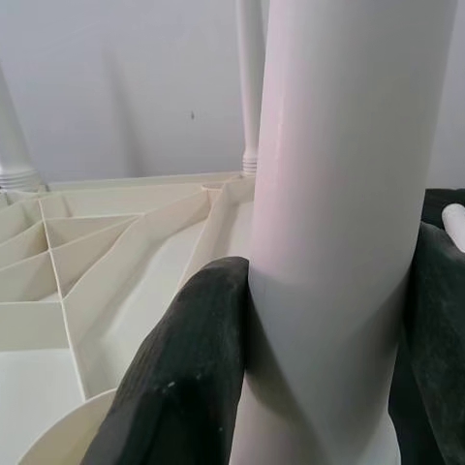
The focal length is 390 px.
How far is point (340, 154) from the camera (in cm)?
6.8
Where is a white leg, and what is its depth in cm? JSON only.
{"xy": [356, 68], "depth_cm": 6.5}
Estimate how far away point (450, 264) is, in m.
0.071
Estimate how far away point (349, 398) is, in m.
0.078
